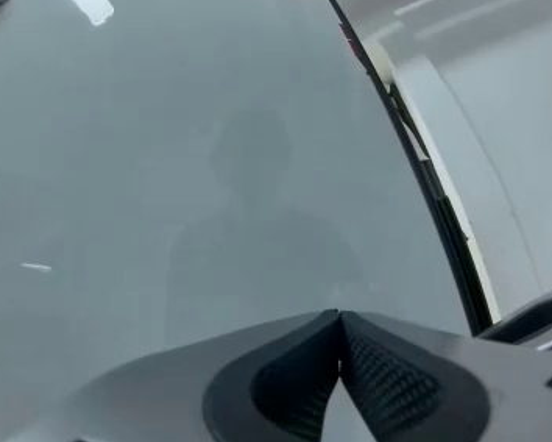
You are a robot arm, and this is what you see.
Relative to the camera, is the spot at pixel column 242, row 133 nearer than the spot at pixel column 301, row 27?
yes
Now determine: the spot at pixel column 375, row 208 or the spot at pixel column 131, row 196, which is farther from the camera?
the spot at pixel column 375, row 208
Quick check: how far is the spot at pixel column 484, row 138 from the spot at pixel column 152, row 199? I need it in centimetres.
69.3 centimeters
